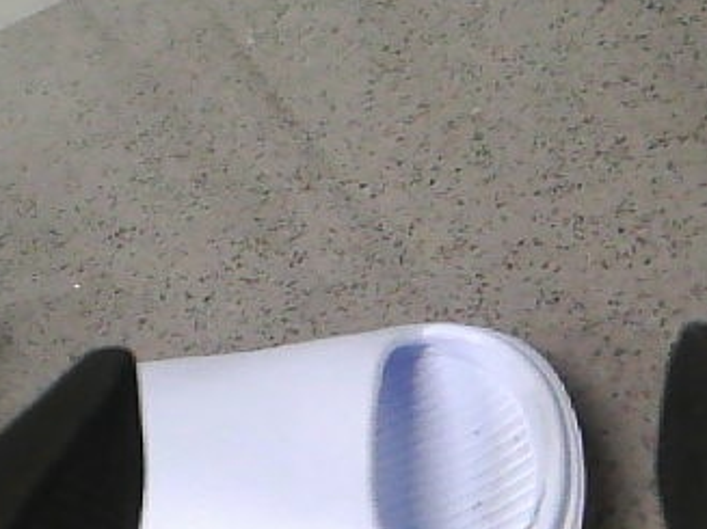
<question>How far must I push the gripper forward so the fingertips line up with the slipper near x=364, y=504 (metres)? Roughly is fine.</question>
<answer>Around 0.11 metres forward.</answer>
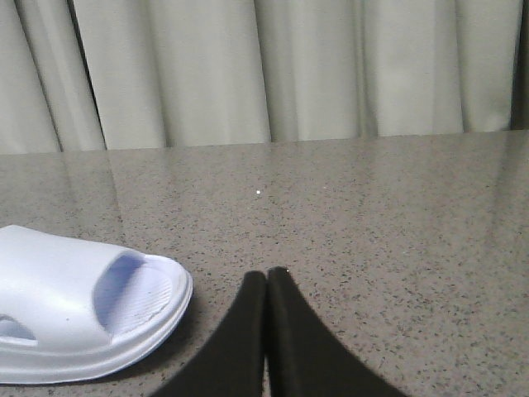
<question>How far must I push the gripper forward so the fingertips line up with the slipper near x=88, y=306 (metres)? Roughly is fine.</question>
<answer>Around 0.08 metres forward.</answer>
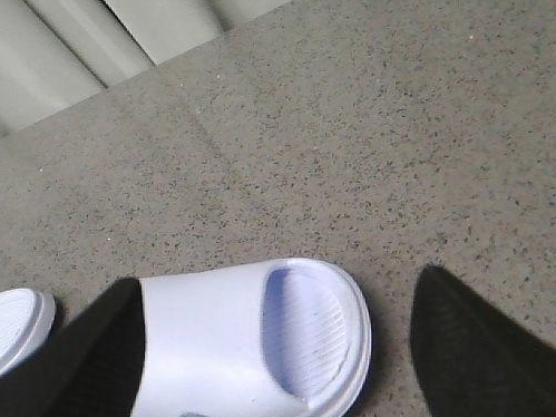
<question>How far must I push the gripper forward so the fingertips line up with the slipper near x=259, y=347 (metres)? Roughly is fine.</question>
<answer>Around 0.11 metres forward.</answer>
